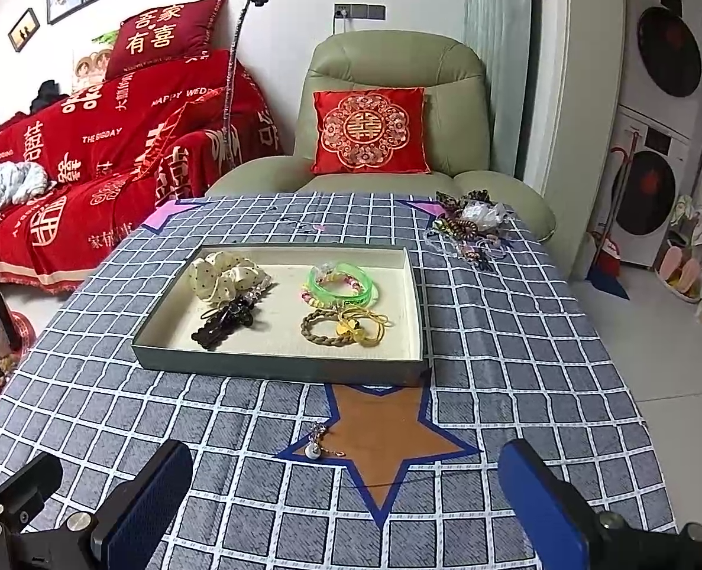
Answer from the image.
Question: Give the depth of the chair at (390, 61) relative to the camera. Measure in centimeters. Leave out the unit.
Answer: 130.0

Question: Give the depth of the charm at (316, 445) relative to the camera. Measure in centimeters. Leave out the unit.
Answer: 26.9

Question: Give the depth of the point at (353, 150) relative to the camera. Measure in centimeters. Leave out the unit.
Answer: 121.9

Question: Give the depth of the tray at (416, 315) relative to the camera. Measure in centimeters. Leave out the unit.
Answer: 37.4

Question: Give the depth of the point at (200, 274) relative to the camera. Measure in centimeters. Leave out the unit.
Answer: 40.3

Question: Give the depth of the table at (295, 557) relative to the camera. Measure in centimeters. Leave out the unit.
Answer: 19.6

